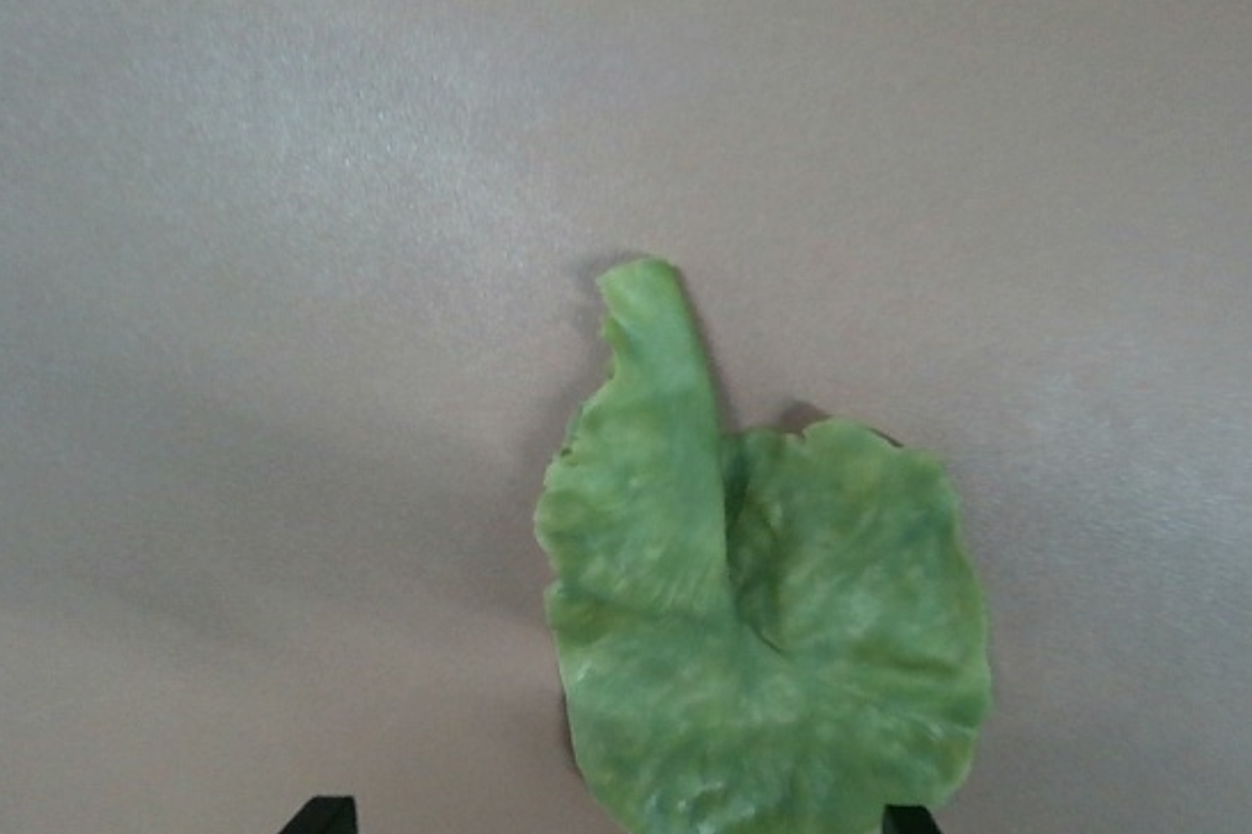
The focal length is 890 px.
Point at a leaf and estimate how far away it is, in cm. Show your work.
Position in the image: (769, 610)
Endpoints: (548, 594), (957, 513)
Apparent size = √((957 − 548)² + (594 − 513)²) = 417 px
Physical size ≈ 9.6 cm
Depth = focal length × physical size / apparent size = 890 × 9.6 / 417 = 20.5 cm
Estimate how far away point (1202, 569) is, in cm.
21.1
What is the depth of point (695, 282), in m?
0.200
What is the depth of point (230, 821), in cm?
23.2
